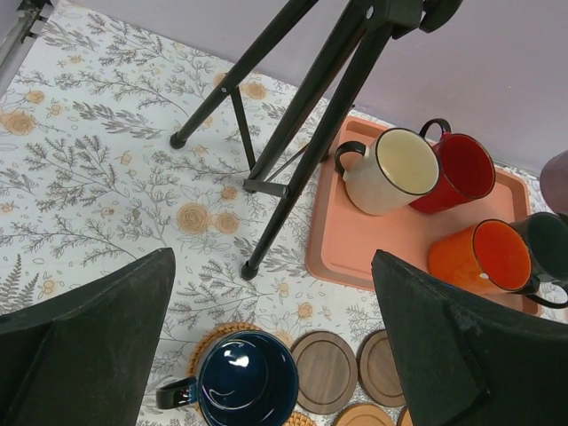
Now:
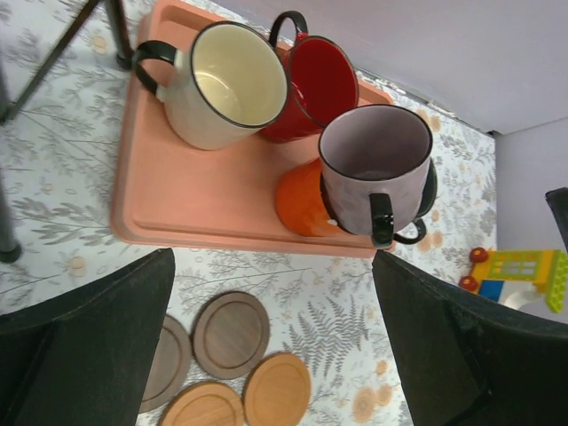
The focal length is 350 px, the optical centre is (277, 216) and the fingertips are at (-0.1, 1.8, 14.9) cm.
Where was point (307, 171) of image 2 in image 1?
[460, 236]
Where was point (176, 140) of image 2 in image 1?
[352, 207]
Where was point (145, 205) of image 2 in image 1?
[332, 251]
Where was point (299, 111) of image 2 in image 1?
[449, 185]
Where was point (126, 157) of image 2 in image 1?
[321, 216]
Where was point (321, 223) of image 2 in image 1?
[473, 276]
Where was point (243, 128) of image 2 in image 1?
[409, 195]
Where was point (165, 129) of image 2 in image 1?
[345, 199]
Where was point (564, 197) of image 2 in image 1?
out of view
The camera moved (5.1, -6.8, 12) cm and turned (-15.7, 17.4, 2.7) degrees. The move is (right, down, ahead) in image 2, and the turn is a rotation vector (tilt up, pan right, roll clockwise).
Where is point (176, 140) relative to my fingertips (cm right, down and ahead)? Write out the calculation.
Match in image 1: (352, 207)
Lens distortion: small
Without the rotation = (352, 207) rotated by (15.7, -17.4, -2.7) degrees = (242, 107)
Disparity in x = 242 - 176 = 66 px
Pixels from centre = 242 - 277 = -35 px
Depth = (focal length * move right - pixels from centre * move ahead) / disparity = (350 * 5.1 - (-35) * 12) / 66 = (1785 - (-420)) / 66 = 2205 / 66 = 33.4 cm
Right of the camera = (x - centre x) * depth / focal length = (176 - 277) * 33.4 / 350 = -9.6 cm
Down from the camera = (y - centre y) * depth / focal length = (140 - 216) * 33.4 / 350 = -7.3 cm
Offset = (right, down, depth) - fingertips = (-9.6, -7.3, 33.4) - (-0.1, 1.8, 14.9) = (-9.5, -9.1, 18.5) cm
Between the fingers? no
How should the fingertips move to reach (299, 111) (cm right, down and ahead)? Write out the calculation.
Match in image 1: (449, 185)
Lens distortion: small
Without the rotation = (449, 185) rotated by (15.7, -17.4, -2.7) degrees = (333, 85)
Disparity in x = 333 - 299 = 34 px
Pixels from centre = 333 - 277 = 56 px
Depth = (focal length * move right - pixels from centre * move ahead) / disparity = (350 * 5.1 - 56 * 12) / 34 = (1785 - 672) / 34 = 1113 / 34 = 32.7 cm
Right of the camera = (x - centre x) * depth / focal length = (299 - 277) * 32.7 / 350 = 2.1 cm
Down from the camera = (y - centre y) * depth / focal length = (111 - 216) * 32.7 / 350 = -9.8 cm
Offset = (right, down, depth) - fingertips = (2.1, -9.8, 32.7) - (-0.1, 1.8, 14.9) = (2.2, -11.6, 17.8) cm
Between the fingers? no
